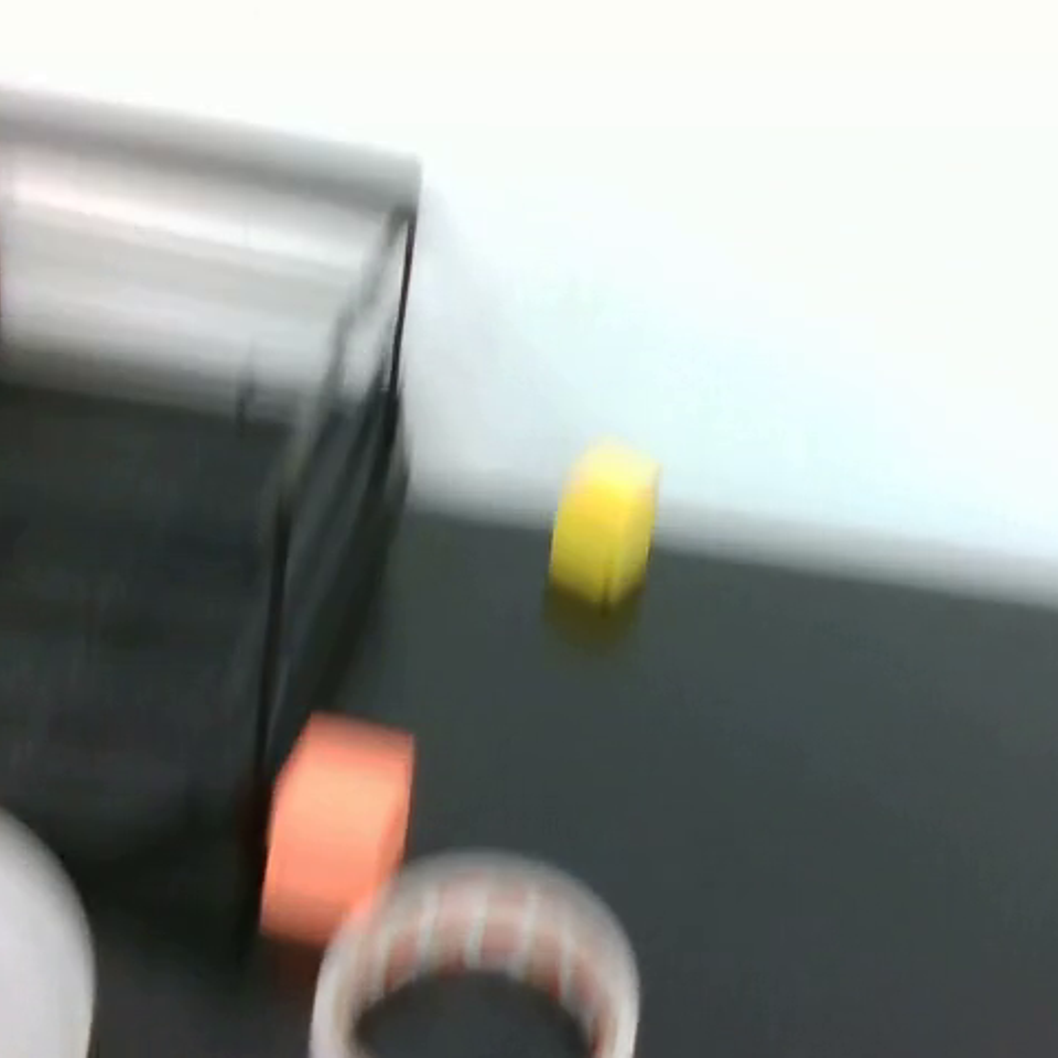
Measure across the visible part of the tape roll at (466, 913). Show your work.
Actual size ≈ 10.4 cm
Opposite edges: (327, 955), (633, 955)
Size in pixels = 633 − 327 = 306 px
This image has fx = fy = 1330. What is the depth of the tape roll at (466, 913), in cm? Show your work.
Distance = focal length × actual size ÷ size in pixels = 1330 × 10.4 ÷ 306 = 45.2 cm
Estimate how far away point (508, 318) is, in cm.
64.9
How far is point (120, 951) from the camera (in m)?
0.414
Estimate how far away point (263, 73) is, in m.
0.597
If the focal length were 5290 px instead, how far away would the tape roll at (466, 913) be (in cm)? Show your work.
Distance = focal length × actual size ÷ size in pixels = 5290 × 10.4 ÷ 306 = 179.8 cm
